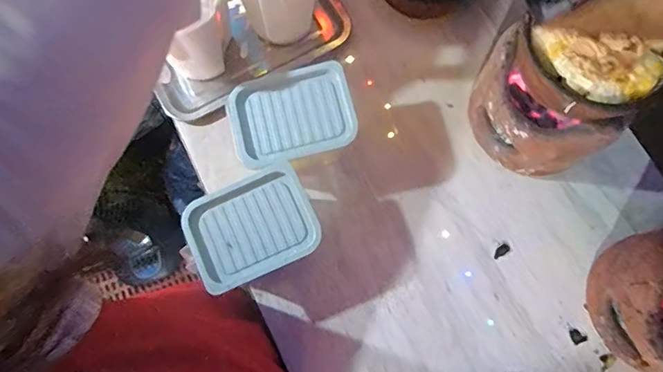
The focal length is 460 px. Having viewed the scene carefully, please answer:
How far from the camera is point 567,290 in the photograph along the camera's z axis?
2.070 feet

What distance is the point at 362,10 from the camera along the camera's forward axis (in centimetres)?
70.6

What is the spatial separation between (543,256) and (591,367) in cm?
15.0

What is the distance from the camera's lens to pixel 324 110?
584mm

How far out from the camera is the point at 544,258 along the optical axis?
0.639 metres

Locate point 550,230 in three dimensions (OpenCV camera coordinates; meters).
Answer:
(0.304, 0.062, 0.645)

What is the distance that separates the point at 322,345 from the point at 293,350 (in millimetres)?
39

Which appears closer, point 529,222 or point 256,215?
point 256,215

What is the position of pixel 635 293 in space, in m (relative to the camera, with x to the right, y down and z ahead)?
(0.332, 0.117, 0.506)

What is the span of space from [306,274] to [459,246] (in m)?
0.217

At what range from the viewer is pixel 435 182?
0.666m

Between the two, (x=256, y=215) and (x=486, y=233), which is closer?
(x=256, y=215)

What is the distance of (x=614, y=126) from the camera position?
508 mm

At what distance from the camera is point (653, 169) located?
25.75 inches

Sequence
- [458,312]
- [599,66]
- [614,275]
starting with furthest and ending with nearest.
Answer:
[458,312] > [614,275] > [599,66]

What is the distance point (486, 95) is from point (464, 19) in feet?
0.627

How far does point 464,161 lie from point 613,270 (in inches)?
9.07

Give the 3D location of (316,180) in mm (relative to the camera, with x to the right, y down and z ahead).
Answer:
(-21, -8, 665)

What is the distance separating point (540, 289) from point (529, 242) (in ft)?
0.212

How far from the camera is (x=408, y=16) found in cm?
71.6

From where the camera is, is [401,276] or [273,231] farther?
[401,276]

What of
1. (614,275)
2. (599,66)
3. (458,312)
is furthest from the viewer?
(458,312)

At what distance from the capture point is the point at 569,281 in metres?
0.634
